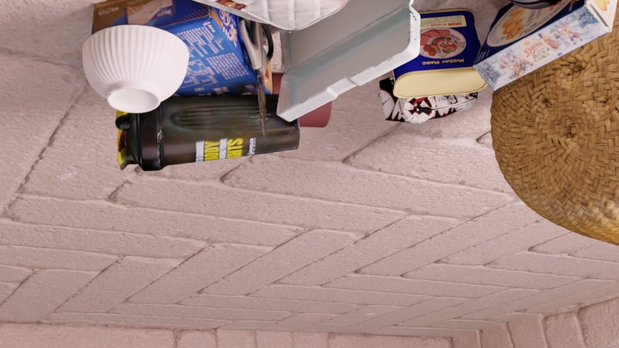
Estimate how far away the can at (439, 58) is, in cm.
88.1
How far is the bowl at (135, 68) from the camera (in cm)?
77.9
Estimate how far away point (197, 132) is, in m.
0.82
